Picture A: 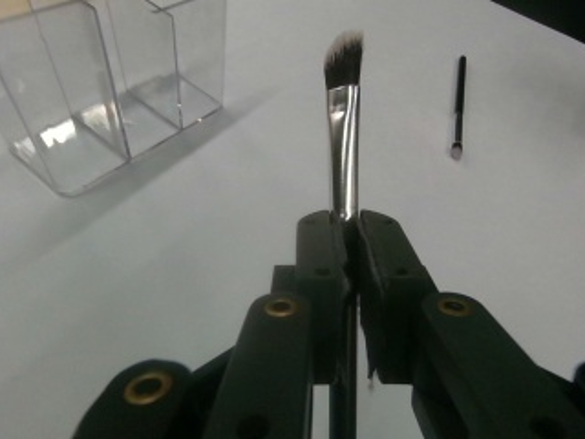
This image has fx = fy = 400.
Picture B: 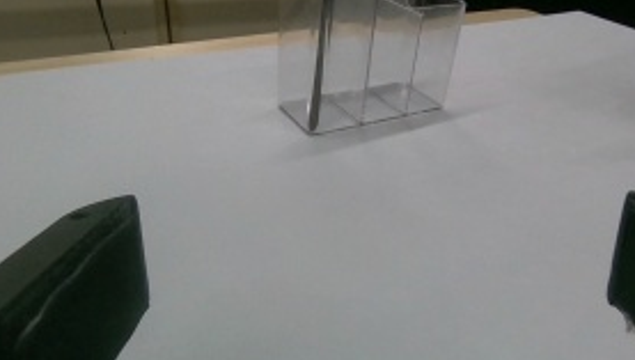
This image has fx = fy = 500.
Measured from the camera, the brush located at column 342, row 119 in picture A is 8.5cm away.
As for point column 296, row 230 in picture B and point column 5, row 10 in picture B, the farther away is point column 5, row 10 in picture B.
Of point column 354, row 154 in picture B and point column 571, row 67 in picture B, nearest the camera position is point column 354, row 154 in picture B.
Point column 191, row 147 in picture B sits 32.9cm from the camera.
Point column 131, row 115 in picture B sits 36.1cm from the camera.
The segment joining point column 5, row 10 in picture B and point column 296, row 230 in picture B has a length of 135.2cm.
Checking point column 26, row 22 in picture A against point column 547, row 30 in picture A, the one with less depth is point column 26, row 22 in picture A.
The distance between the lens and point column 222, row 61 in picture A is 25.5cm.
